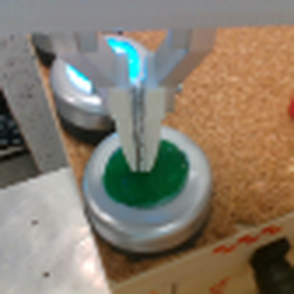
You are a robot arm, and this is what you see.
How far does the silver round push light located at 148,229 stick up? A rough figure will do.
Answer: Around 4 cm
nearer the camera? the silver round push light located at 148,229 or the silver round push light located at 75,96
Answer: The silver round push light located at 148,229
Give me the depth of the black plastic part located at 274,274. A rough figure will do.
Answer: Around 25 cm
